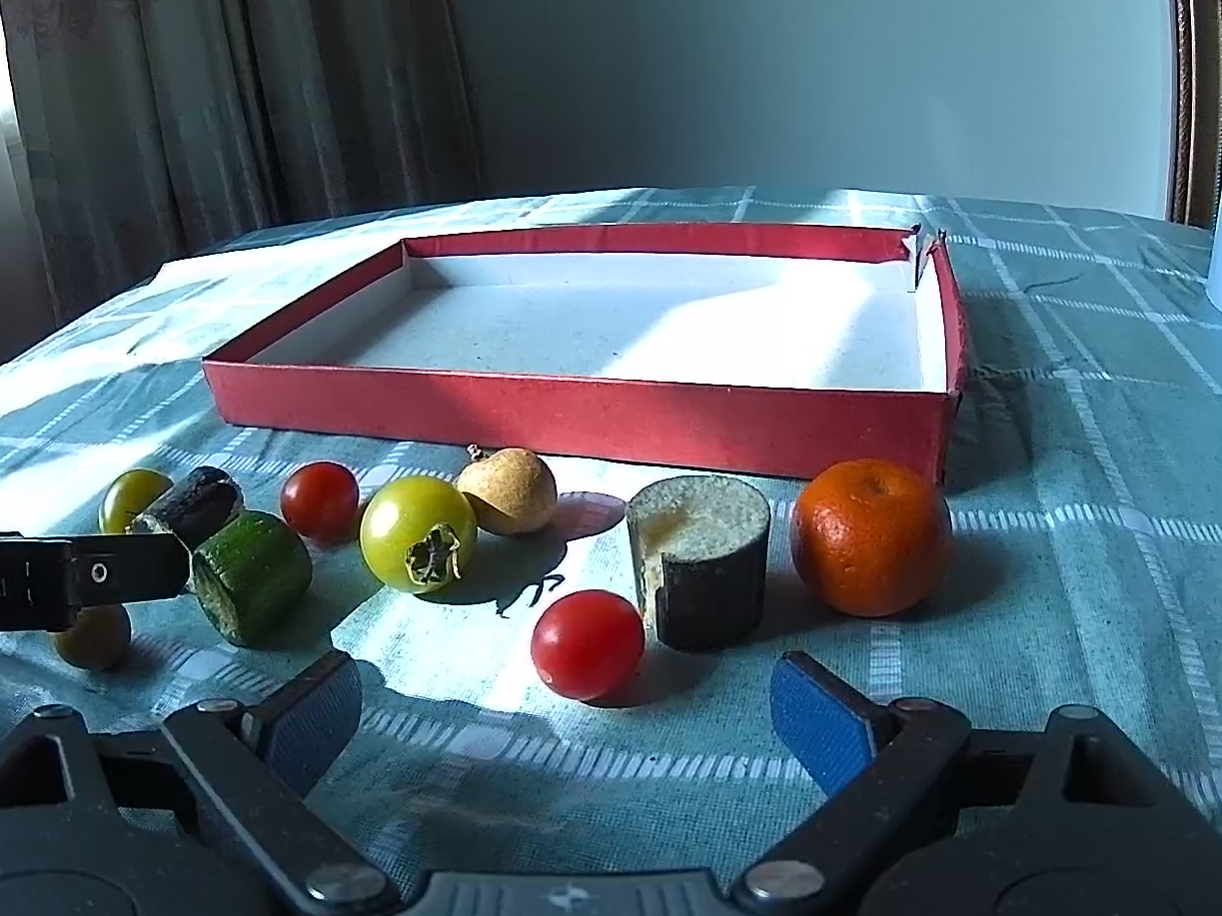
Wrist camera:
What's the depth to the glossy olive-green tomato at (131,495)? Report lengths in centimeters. 24.1
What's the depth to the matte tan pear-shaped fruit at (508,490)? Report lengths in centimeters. 21.9
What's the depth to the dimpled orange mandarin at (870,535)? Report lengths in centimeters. 17.0
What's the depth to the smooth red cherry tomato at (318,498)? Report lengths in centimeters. 24.0
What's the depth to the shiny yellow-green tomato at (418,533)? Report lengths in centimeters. 20.2
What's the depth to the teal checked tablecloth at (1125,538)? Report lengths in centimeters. 18.3
